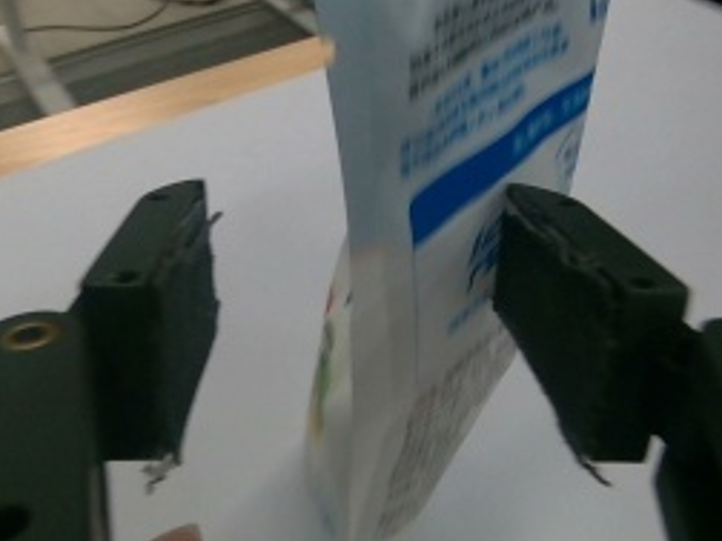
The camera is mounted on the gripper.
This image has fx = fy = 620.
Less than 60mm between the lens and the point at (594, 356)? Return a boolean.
False

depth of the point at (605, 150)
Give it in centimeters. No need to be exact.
About 37cm.

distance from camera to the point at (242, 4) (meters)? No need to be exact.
About 1.87m.

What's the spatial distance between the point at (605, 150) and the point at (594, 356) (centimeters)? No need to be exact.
About 31cm.

